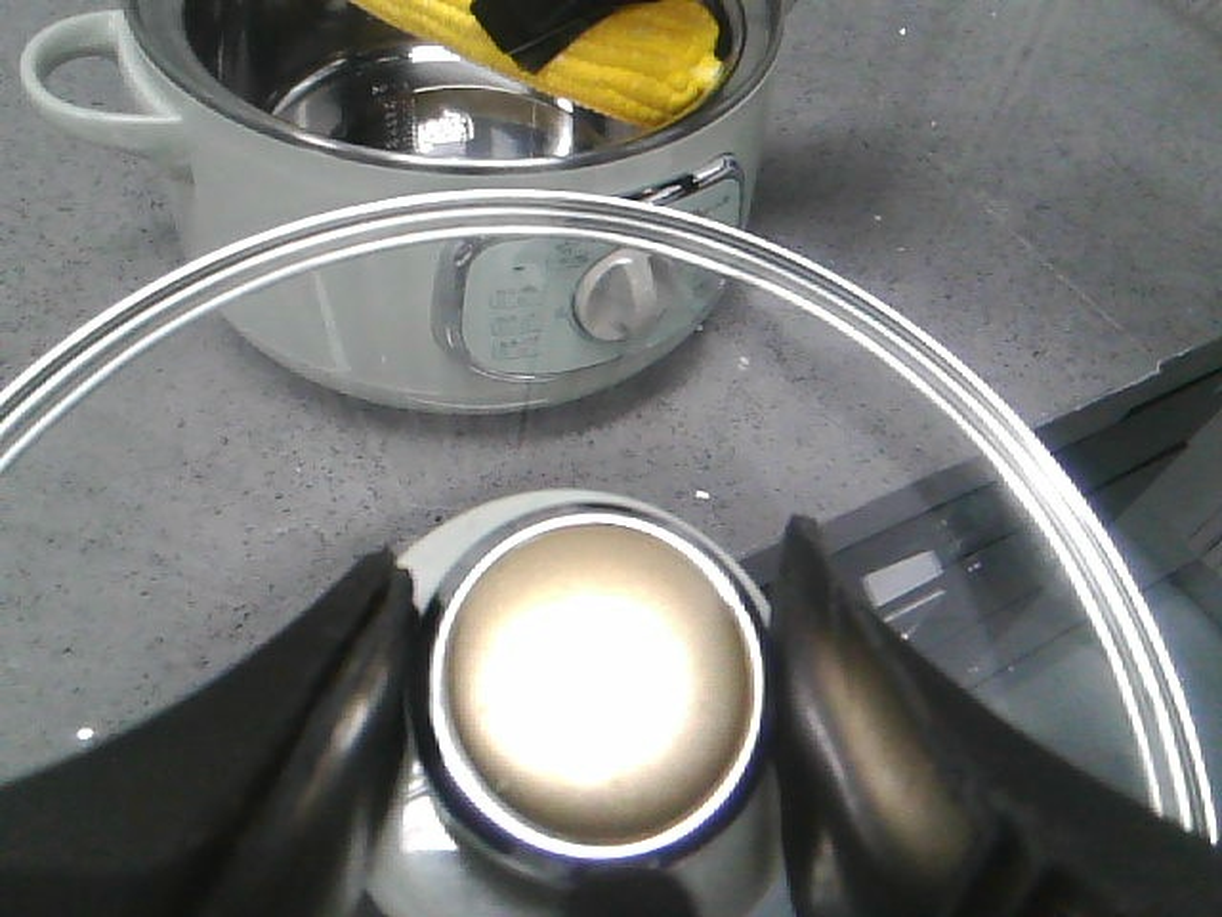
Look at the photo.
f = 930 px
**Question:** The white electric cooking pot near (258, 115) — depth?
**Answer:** 286 mm

